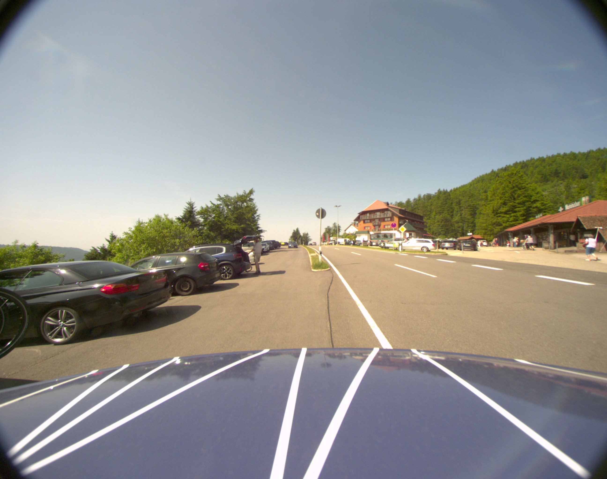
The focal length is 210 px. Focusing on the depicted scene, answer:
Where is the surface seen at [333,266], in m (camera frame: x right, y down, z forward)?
(1.78, 1.49, 12.98)

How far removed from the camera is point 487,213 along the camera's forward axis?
6956cm

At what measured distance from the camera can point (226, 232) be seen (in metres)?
33.7

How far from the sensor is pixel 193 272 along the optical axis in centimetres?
684

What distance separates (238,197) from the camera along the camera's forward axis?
31.6 m

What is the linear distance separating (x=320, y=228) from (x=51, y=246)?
110 ft

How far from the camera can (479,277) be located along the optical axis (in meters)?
8.15

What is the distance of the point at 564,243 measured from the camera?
26.7 meters

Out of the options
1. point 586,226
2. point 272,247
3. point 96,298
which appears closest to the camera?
point 96,298

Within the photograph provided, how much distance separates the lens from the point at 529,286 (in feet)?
21.3

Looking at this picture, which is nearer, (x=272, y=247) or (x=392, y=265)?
(x=392, y=265)

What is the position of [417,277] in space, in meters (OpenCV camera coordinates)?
(4.49, 1.42, 8.48)

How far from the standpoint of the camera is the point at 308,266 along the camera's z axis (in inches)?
537

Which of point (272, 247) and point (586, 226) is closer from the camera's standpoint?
point (586, 226)

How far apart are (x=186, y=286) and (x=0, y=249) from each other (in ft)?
58.5

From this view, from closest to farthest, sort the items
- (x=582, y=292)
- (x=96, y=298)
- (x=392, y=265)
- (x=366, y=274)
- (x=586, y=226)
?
(x=96, y=298) → (x=582, y=292) → (x=366, y=274) → (x=392, y=265) → (x=586, y=226)

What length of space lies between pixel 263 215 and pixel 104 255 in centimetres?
2308

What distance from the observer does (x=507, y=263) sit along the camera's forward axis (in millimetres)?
12281

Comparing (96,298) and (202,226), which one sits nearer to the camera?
(96,298)

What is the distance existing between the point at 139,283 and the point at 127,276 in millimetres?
1068

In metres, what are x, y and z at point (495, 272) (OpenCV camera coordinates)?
(8.09, 1.29, 9.02)

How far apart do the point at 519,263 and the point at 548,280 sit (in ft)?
22.3

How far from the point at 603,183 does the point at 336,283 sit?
80.5 metres
